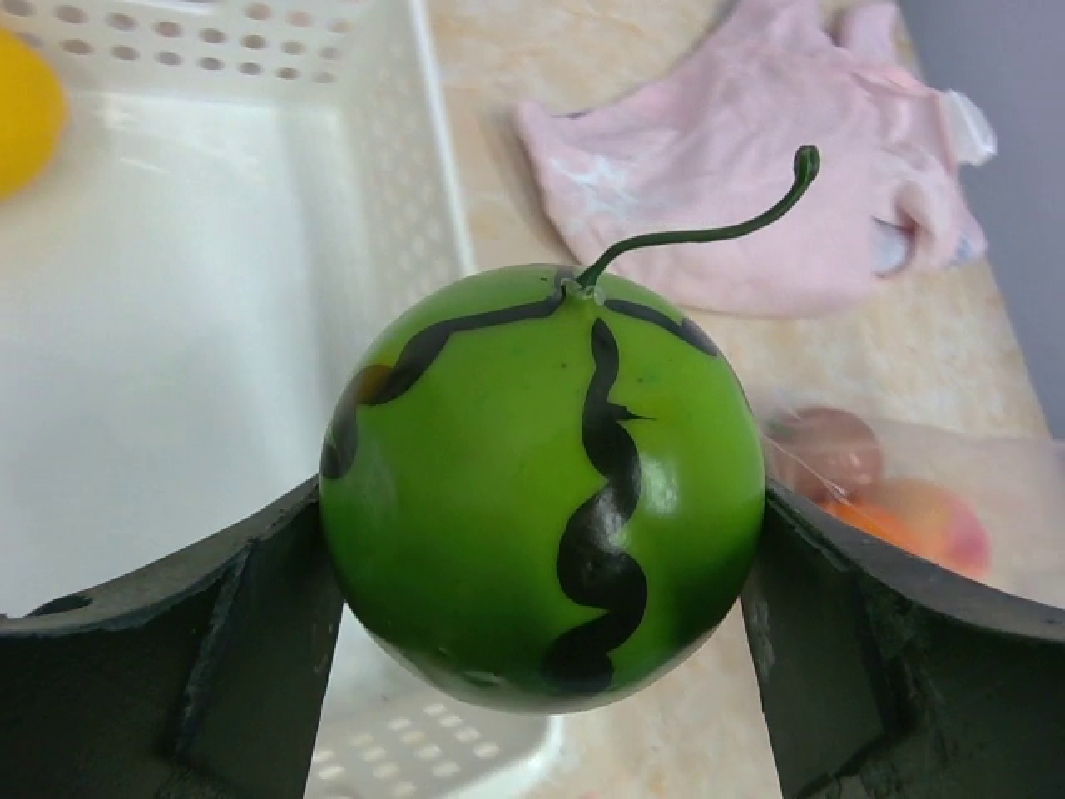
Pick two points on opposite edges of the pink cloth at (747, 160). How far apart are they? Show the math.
Real size: about 19.3 cm
Edges: (702, 44), (808, 316)
Apparent size = sqrt((808 - 702)^2 + (316 - 44)^2) = 292 px
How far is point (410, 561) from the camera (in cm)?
9.3
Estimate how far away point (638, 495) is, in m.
0.090
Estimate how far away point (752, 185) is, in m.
0.358
